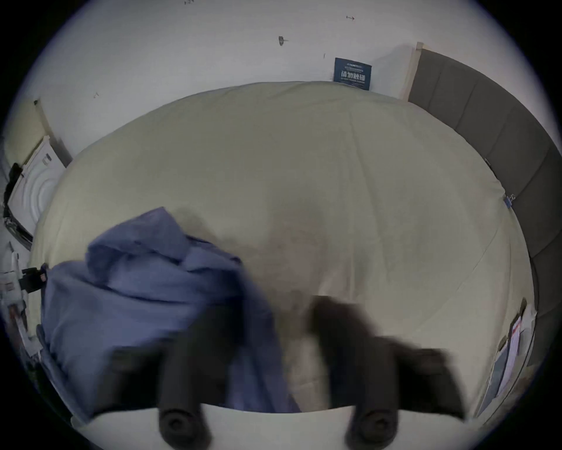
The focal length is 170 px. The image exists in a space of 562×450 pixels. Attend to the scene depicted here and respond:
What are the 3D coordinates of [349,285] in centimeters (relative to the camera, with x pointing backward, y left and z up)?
(-11.9, -5.4, -4.8)

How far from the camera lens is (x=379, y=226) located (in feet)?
0.468

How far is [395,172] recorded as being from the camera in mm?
179

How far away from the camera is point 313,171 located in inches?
7.09

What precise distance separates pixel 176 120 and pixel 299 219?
0.414 m

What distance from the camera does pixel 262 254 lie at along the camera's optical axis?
0.134 m

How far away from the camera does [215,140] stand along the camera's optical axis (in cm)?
22.8

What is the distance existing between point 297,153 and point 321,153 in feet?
0.102

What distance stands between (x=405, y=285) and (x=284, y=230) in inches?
4.76

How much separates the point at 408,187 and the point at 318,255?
0.505 feet

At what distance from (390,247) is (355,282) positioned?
5.0cm

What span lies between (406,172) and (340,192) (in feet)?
0.398

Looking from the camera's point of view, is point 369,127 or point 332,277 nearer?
point 332,277

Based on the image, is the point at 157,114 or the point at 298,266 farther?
the point at 157,114

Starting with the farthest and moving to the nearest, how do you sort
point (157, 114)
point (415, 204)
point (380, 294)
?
point (157, 114), point (415, 204), point (380, 294)

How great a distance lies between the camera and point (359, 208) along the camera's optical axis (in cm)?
15.3

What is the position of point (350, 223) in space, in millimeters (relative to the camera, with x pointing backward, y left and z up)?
(-145, -64, 1)

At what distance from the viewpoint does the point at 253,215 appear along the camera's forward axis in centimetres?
15.3

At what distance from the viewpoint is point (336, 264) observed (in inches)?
5.03

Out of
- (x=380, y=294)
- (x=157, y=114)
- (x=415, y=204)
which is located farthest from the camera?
(x=157, y=114)

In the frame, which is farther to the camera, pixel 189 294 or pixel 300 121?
pixel 300 121

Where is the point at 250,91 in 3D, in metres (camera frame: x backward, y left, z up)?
(-0.399, 0.093, 0.413)

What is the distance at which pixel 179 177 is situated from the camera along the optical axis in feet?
0.614
